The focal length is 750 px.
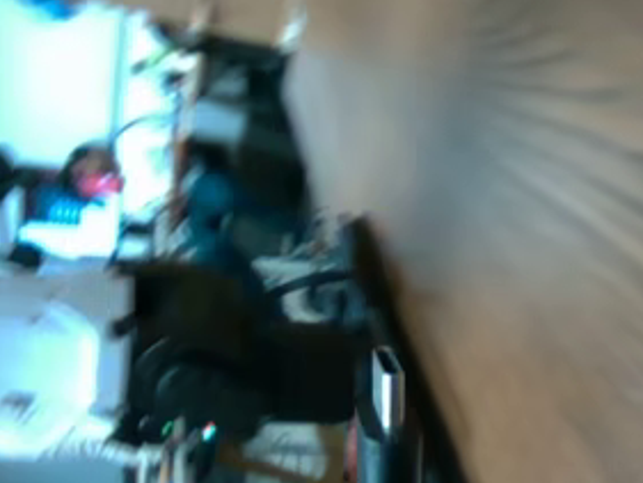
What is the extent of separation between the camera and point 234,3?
0.954 meters

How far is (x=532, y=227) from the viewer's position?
1.115 feet

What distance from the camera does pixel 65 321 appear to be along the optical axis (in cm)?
37.6

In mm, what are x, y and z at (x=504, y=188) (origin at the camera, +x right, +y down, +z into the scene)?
(93, -26, 369)

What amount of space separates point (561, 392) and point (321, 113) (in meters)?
0.519

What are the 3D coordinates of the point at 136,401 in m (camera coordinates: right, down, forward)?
(-0.094, 0.083, 0.393)

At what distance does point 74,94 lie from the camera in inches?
163.90

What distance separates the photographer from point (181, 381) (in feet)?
1.265

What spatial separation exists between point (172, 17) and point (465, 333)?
700 mm

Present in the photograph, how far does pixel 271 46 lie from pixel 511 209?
70.4 cm

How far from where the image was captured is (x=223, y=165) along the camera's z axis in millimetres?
3799

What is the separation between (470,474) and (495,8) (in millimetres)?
249

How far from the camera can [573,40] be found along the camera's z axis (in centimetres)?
32.4

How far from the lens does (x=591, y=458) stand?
0.902 feet

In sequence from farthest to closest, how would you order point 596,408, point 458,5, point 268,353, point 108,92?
point 108,92 → point 458,5 → point 268,353 → point 596,408

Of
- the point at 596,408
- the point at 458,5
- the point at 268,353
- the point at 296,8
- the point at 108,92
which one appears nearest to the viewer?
the point at 596,408

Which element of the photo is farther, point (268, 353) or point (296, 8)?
point (296, 8)

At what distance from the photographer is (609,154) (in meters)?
0.288

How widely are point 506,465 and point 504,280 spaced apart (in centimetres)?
8.9

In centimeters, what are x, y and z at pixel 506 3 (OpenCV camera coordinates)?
(9.9, -12.5, 39.0)

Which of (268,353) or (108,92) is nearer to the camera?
(268,353)

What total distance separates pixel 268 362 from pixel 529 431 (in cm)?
15.1

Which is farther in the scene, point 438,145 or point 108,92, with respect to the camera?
point 108,92
